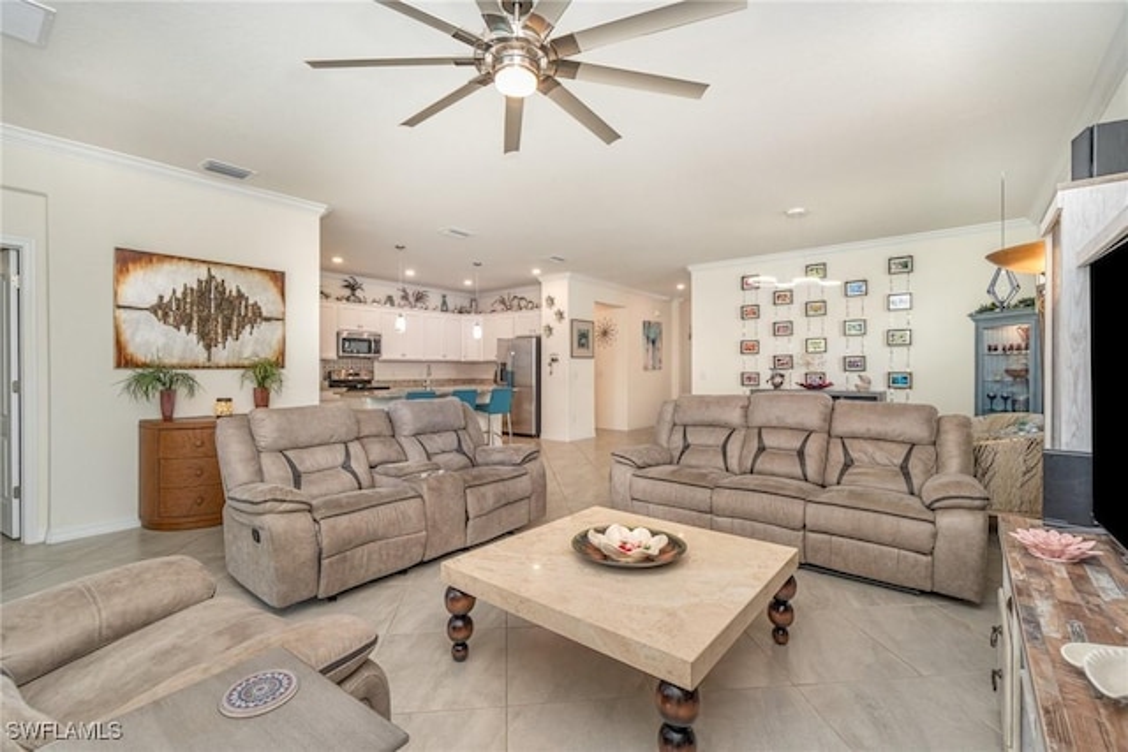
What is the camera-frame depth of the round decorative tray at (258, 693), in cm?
87.9
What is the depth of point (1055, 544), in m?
1.468
